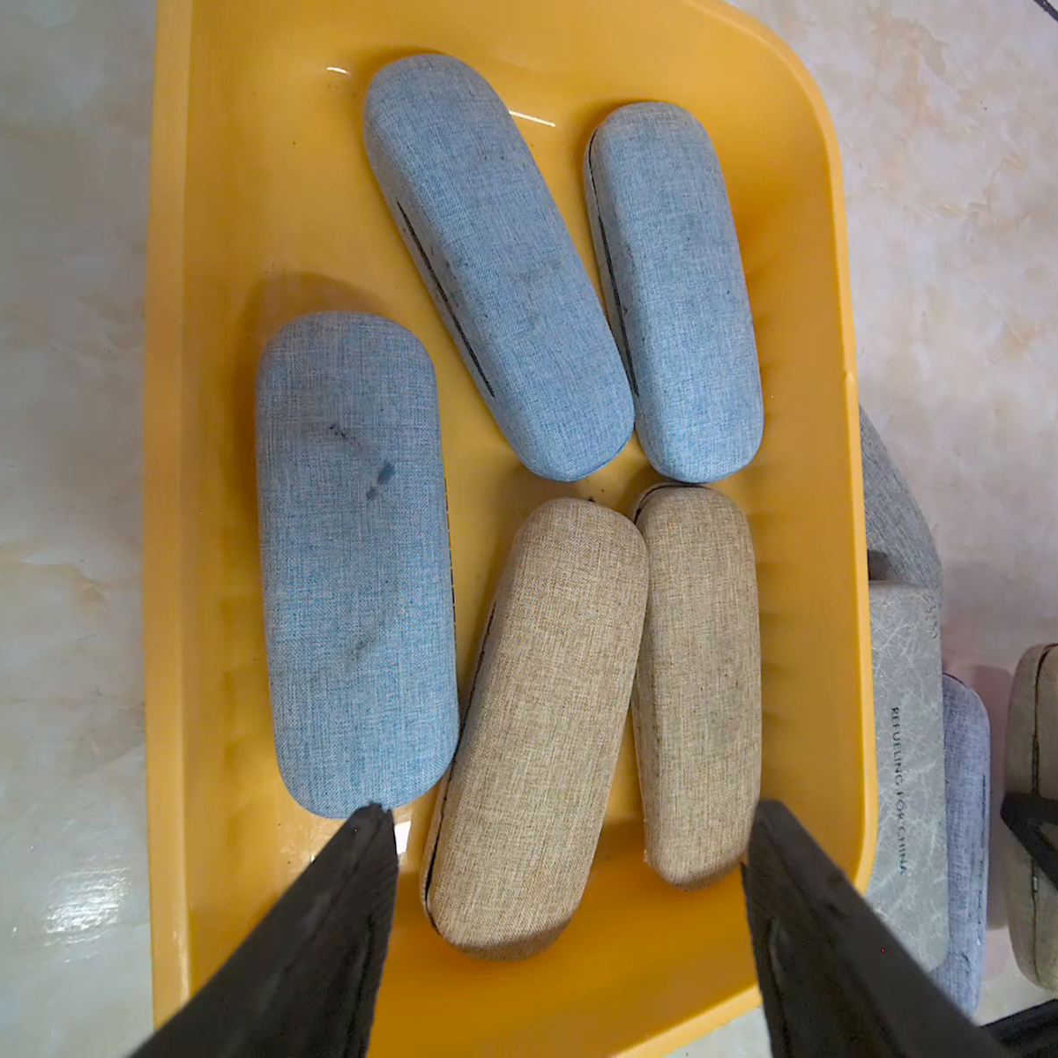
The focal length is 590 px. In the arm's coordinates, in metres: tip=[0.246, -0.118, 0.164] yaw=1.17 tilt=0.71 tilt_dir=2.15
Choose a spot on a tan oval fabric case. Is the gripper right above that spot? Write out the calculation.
Tan oval fabric case: pixel (523, 799)
Where the gripper would land: (416, 709)
Error right in the picture ≈ 0.038 m
Error up in the picture ≈ -0.033 m
Picture right, in the arm's axes = (cos(yaw), sin(yaw)) = (cos(1.17), sin(1.17)) = (0.390, 0.921)
Picture up, in the arm's axes = (-sin(yaw), cos(yaw)) = (-0.921, 0.390)
Move = error right · picture right + error up · picture up = 0.038 · (0.390, 0.921) + (-0.033) · (-0.921, 0.390) = (0.045, 0.022) m
Goal = tip + move = (0.246, -0.118) + (0.045, 0.022) = (0.291, -0.096) m
Length of the move = √(0.045² + 0.022²) = 0.050 m
Lined up (within 0.02 m)? 0.050 ≥ 0.02, so no
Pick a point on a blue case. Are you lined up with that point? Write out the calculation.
Blue case: pixel (358, 600)
Where the gripper would land: (416, 709)
Error right in the picture ≈ -0.019 m
Error up in the picture ≈ 0.033 m
Picture right, in the arm's axes = (cos(yaw), sin(yaw)) = (cos(1.17), sin(1.17)) = (0.390, 0.921)
Picture up, in the arm's axes = (-sin(yaw), cos(yaw)) = (-0.921, 0.390)
Move = error right · picture right + error up · picture up = -0.019 · (0.390, 0.921) + 0.033 · (-0.921, 0.390) = (-0.038, -0.005) m
Goal = tip + move = (0.246, -0.118) + (-0.038, -0.005) = (0.208, -0.123) m
Length of the move = √((-0.038)² + (-0.005)²) = 0.038 m
Lined up (within 0.02 m)? 0.038 ≥ 0.02, so no
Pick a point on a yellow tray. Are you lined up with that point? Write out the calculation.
Yellow tray: pixel (276, 244)
Where the gripper would land: (416, 709)
Error right in the picture ≈ -0.047 m
Error up in the picture ≈ 0.155 m
Picture right, in the arm's axes = (cos(yaw), sin(yaw)) = (cos(1.17), sin(1.17)) = (0.390, 0.921)
Picture up, in the arm's axes = (-sin(yaw), cos(yaw)) = (-0.921, 0.390)
Move = error right · picture right + error up · picture up = -0.047 · (0.390, 0.921) + 0.155 · (-0.921, 0.390) = (-0.161, 0.017) m
Goal = tip + move = (0.246, -0.118) + (-0.161, 0.017) = (0.085, -0.101) m
Length of the move = √((-0.161)² + 0.017²) = 0.162 m
Lined up (within 0.02 m)? 0.162 ≥ 0.02, so no
